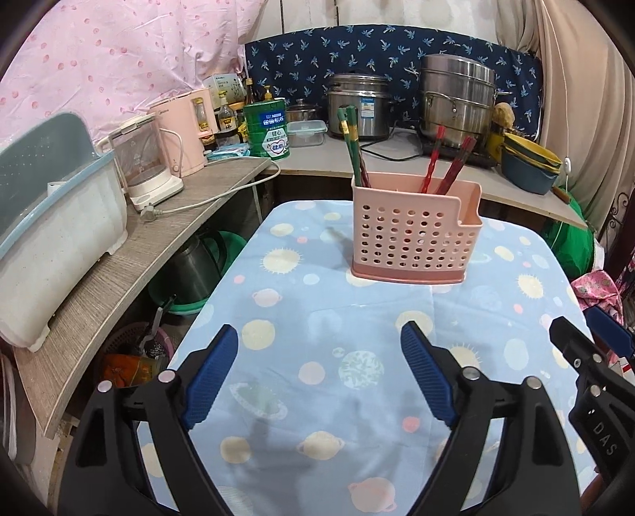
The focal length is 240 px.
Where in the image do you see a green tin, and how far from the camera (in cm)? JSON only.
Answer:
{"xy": [268, 133], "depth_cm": 64.2}

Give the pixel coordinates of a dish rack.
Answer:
(52, 238)

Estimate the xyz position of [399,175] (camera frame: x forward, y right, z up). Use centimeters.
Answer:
(31.9, 11.5, 11.7)

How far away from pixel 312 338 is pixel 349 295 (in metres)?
0.09

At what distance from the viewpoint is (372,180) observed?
1.088 feet

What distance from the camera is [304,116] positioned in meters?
0.95

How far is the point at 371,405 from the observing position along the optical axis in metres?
0.23

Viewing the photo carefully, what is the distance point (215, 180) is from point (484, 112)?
2.779 feet

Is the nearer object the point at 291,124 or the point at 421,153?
the point at 421,153

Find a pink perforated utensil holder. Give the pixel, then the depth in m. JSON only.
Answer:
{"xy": [413, 234], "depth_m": 0.304}

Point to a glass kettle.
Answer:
(143, 167)

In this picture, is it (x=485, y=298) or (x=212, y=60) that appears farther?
(x=212, y=60)

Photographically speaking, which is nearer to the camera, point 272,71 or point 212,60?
point 212,60

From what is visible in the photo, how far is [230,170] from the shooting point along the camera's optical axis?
60.5cm

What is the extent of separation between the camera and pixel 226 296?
1.182 feet

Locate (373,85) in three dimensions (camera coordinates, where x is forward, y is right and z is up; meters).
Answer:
(0.693, 0.198, 0.613)

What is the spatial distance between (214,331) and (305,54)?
1.20 metres

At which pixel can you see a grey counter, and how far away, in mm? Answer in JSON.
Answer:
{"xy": [119, 258], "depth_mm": 343}

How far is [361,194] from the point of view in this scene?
0.29m

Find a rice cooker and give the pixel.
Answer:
(359, 105)

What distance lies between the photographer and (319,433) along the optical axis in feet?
0.67

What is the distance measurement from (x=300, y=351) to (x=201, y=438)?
0.548 feet

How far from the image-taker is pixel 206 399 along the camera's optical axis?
71 millimetres
